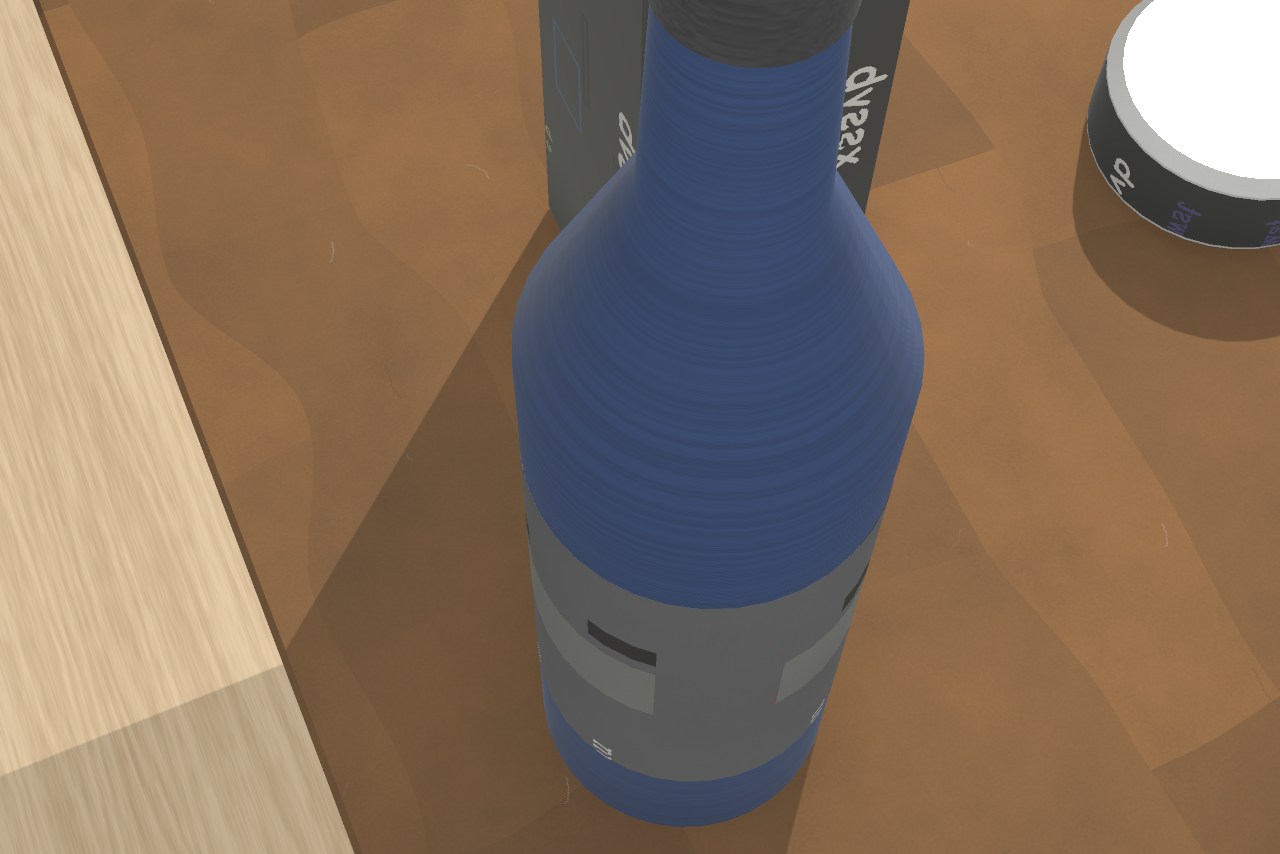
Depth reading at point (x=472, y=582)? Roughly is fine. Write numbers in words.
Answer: fifty-two centimetres
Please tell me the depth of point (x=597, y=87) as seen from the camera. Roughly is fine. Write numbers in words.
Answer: forty-seven centimetres
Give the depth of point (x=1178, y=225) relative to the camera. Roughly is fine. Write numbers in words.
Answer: fifty-seven centimetres
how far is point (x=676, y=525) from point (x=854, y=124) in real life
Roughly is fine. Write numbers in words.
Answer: nineteen centimetres
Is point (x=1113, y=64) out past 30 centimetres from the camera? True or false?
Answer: true
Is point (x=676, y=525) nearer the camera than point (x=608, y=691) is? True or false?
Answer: true
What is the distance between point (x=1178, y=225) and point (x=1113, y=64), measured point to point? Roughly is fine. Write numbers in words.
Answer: five centimetres
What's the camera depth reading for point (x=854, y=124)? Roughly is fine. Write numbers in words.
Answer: forty-eight centimetres
